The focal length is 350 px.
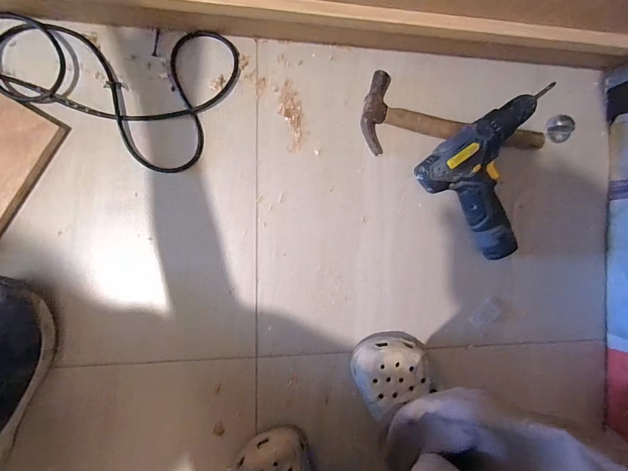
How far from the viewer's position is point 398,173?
1.740 ft

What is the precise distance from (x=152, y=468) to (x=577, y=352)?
2.252ft

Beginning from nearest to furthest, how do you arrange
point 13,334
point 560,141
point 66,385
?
point 13,334, point 66,385, point 560,141

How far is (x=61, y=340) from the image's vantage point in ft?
1.609

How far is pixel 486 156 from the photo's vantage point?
48.6 cm

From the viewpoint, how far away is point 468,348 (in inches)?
21.46

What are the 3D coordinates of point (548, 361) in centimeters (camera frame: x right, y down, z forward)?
(38.6, 20.8, 55.5)

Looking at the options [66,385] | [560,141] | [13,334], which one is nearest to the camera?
[13,334]

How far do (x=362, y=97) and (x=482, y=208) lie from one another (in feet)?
0.780

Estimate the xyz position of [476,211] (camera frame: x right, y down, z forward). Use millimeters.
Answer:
(236, -35, 496)

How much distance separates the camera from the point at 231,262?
511 mm

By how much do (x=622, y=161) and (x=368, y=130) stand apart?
42.1cm

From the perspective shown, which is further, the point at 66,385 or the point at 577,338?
the point at 577,338

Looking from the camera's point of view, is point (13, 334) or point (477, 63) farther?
point (477, 63)

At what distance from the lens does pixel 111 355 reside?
0.501m

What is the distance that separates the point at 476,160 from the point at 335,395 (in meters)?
0.404

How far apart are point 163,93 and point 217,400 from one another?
43.5 cm

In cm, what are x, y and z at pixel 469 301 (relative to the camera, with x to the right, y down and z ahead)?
(25.0, 10.5, 55.0)

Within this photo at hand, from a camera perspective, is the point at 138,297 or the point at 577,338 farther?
the point at 577,338

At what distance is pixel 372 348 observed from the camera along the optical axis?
0.492 metres

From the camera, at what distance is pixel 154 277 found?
0.503 meters

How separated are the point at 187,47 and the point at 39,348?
1.437 feet

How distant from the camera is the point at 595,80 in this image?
55.1cm
